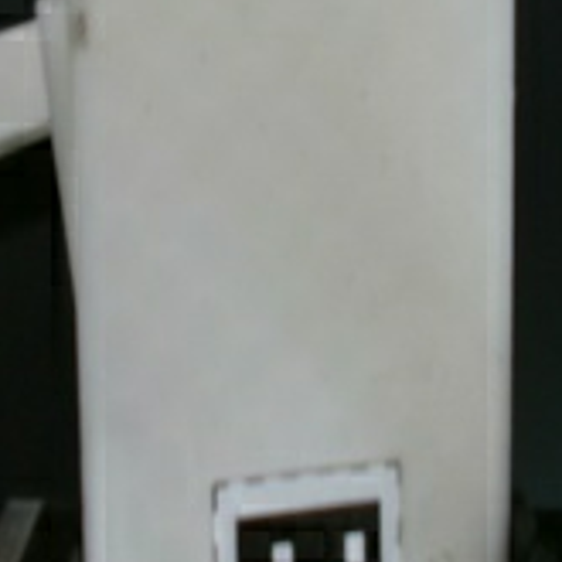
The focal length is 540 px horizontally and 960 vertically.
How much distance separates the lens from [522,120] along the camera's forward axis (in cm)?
24.6

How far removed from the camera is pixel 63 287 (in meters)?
0.225

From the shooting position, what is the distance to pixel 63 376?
0.227 m

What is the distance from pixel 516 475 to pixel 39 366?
0.215 metres

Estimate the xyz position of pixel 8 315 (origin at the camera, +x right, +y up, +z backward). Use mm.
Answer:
(-113, -8, -222)

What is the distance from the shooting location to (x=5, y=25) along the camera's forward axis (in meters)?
0.215

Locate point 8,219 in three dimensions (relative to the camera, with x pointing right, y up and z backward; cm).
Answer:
(-11.2, 1.4, -22.0)

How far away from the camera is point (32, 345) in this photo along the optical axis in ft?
0.736

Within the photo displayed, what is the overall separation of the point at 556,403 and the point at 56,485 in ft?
0.743

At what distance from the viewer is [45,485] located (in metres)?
0.229

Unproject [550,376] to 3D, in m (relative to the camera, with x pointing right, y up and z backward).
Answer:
(0.126, -0.025, -0.255)

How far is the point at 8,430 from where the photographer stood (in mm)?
225

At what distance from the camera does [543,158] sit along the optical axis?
9.76 inches

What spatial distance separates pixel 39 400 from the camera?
226 millimetres

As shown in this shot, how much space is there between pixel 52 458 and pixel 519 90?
22.4cm
